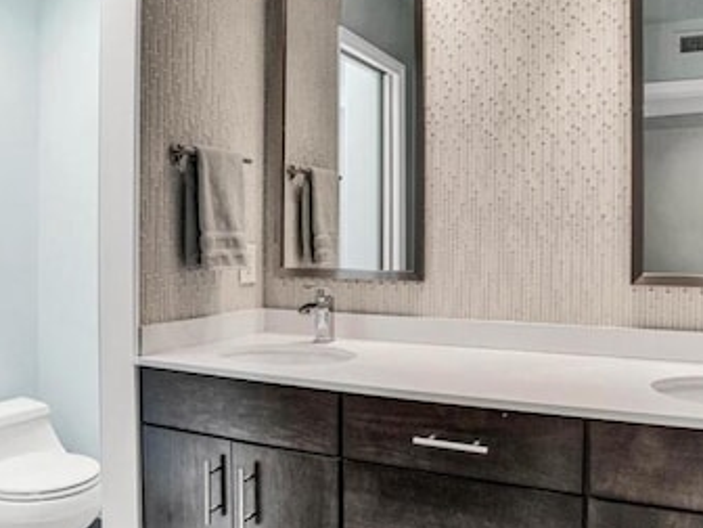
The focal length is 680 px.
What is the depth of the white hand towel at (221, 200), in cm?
204.9
